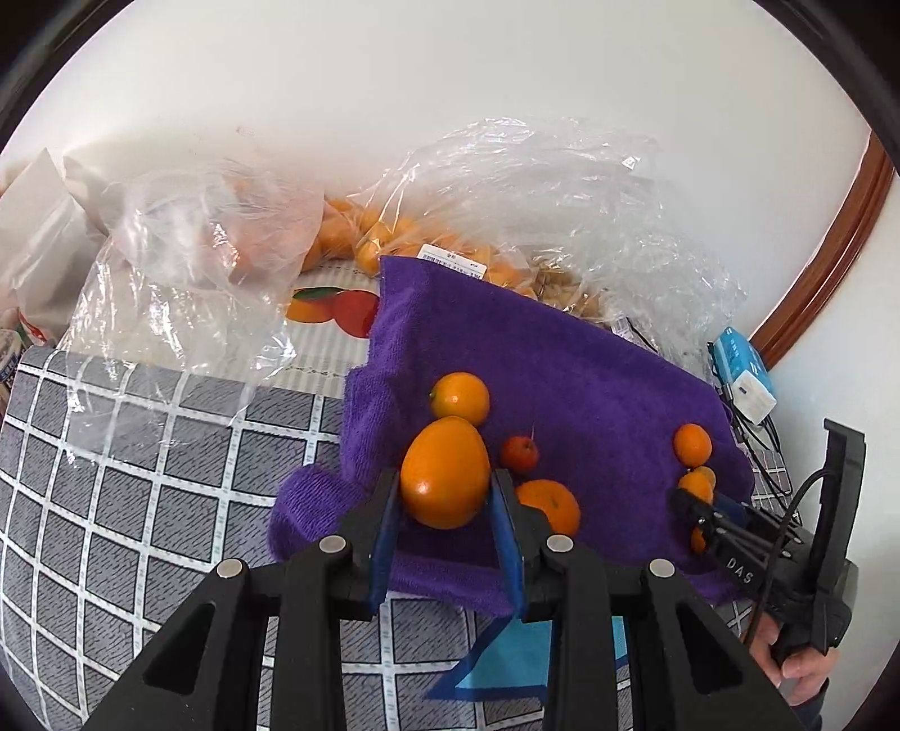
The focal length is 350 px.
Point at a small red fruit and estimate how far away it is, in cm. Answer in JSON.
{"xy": [520, 455], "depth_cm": 19.0}
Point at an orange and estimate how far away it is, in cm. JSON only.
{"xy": [548, 496], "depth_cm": 16.5}
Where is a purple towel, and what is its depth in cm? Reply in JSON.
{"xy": [604, 407], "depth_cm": 26.3}
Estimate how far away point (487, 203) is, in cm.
27.8
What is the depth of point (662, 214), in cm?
29.8
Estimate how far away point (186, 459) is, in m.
0.142
